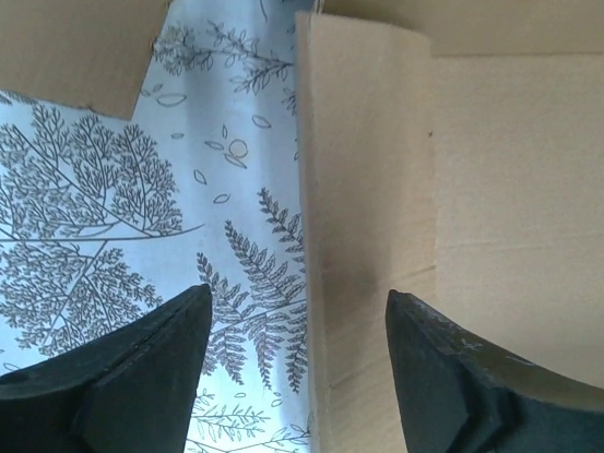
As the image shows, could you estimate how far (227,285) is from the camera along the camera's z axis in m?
0.20

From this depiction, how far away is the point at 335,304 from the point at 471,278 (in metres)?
0.10

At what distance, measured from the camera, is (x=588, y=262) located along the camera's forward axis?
222 mm

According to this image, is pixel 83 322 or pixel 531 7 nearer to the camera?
pixel 531 7

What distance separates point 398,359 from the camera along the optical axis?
13.0cm

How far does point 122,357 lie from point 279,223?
0.379ft

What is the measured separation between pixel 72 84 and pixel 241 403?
0.14m

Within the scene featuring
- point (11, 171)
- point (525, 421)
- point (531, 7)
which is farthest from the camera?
point (11, 171)

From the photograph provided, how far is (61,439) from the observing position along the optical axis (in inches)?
2.41

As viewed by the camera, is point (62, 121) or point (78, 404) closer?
point (78, 404)

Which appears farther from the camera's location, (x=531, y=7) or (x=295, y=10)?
(x=295, y=10)

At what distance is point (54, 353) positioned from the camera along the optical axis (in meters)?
0.19

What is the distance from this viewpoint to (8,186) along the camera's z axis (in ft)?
0.60

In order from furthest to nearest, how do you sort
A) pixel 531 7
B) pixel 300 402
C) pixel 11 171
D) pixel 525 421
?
pixel 300 402
pixel 11 171
pixel 531 7
pixel 525 421

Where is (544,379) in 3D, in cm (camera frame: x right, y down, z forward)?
(4.1, 2.6, 7.8)

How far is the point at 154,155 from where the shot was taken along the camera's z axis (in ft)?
0.62

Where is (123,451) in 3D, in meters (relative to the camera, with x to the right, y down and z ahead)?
(-0.032, 0.041, 0.083)

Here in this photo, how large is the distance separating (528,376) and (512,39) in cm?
15.0

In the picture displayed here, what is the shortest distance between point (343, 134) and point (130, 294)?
113 mm

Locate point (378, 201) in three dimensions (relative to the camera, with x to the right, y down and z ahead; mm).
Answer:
(25, -8, 153)

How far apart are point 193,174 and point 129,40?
0.175ft

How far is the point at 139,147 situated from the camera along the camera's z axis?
7.34 inches

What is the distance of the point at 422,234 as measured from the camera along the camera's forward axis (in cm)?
18.3
